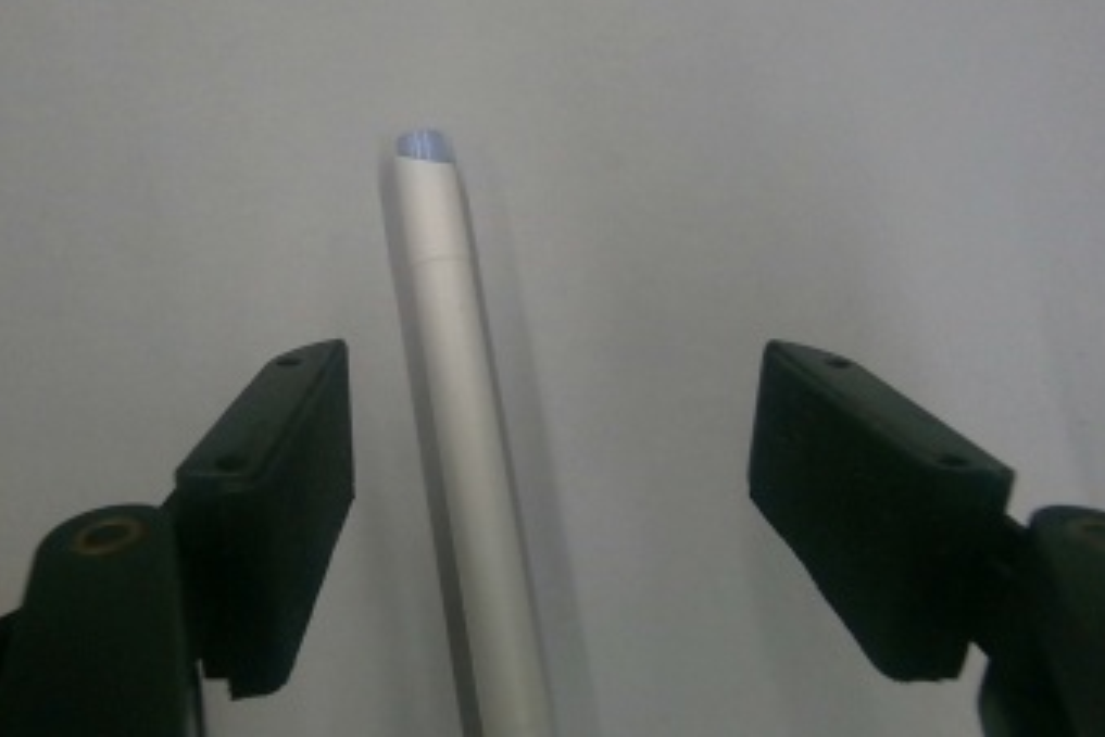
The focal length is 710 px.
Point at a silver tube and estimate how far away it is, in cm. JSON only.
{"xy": [464, 445], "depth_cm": 14.6}
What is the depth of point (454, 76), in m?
0.162
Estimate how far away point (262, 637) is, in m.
0.072
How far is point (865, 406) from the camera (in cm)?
8.7
